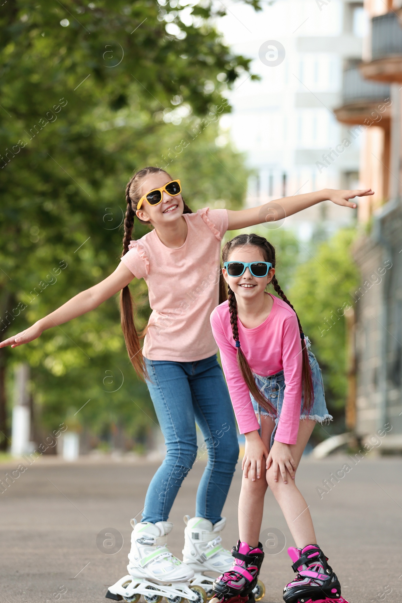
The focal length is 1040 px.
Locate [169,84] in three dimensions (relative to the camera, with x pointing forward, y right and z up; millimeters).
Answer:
(11745, -358, 2455)

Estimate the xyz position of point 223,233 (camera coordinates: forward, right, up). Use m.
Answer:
(4.59, 0.10, 0.30)

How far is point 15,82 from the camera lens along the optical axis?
45.7 feet

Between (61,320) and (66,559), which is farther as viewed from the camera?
(66,559)

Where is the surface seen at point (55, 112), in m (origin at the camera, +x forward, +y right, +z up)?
(14.87, -2.08, 2.71)

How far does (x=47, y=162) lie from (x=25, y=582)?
1081 cm

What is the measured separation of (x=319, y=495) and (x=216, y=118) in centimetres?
511

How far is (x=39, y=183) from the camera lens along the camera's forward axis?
14.6m

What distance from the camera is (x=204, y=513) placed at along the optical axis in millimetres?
4606

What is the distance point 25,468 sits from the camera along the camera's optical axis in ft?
59.4

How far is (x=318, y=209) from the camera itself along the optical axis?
7212cm

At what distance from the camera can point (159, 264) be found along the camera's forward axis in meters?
4.49

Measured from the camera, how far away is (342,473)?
14529mm

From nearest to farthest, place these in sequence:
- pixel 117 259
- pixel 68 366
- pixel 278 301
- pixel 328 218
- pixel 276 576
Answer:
pixel 278 301 → pixel 276 576 → pixel 117 259 → pixel 68 366 → pixel 328 218

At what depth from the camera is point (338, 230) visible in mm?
44546

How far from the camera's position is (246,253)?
4177 mm

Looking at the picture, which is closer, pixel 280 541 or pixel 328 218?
pixel 280 541

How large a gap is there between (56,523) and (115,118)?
55.5 ft

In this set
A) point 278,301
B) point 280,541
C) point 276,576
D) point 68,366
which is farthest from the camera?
point 68,366

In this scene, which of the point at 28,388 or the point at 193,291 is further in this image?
the point at 28,388

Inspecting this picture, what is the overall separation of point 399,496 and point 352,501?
73 centimetres

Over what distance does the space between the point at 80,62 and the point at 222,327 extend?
27.8 feet

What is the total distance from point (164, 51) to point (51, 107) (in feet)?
12.1
